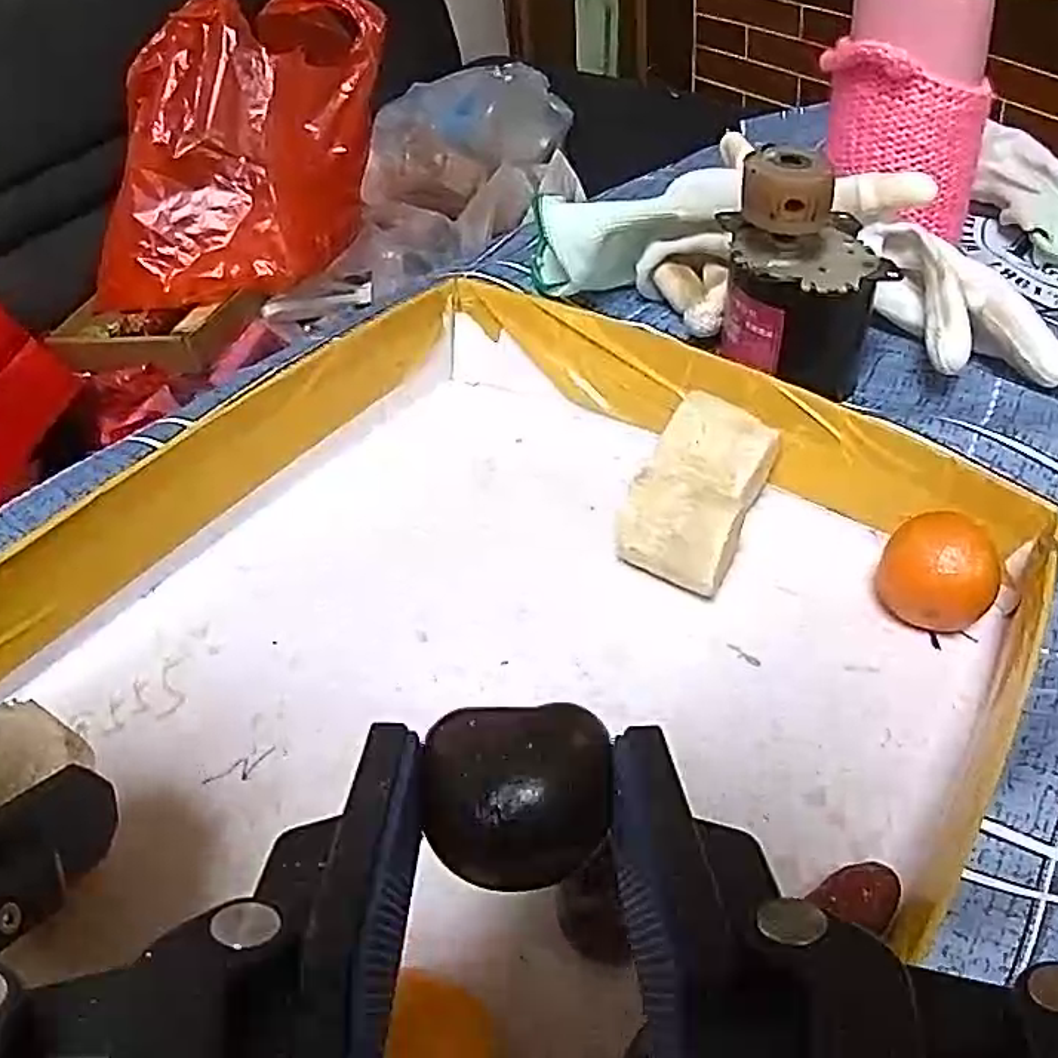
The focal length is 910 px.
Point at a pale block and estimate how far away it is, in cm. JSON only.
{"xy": [697, 495], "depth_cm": 25.1}
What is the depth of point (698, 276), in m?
0.37
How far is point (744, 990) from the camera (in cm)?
7.2
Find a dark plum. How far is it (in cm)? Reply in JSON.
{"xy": [516, 796], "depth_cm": 11.3}
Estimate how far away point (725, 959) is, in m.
0.07
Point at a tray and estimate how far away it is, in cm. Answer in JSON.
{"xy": [1018, 667], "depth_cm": 19.9}
